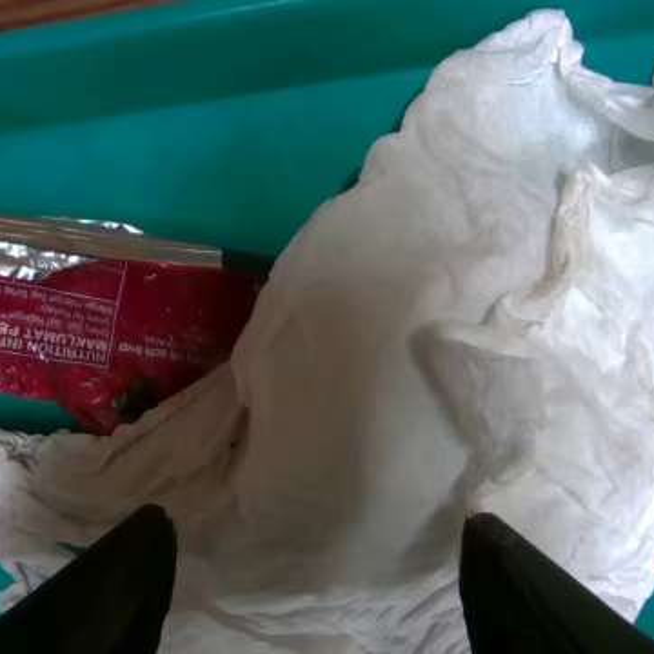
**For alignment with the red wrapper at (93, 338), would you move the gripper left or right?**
That's left.

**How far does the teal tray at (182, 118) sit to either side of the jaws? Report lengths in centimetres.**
Approximately 2.9 centimetres left.

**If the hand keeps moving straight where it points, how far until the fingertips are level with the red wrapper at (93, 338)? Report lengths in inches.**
About 0.8 inches along the axis.

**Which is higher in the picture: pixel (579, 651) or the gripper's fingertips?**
The gripper's fingertips are higher in the picture.

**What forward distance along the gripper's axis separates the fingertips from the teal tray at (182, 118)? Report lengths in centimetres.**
I'd say 6.4 centimetres.

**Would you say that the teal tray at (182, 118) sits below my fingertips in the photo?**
No.

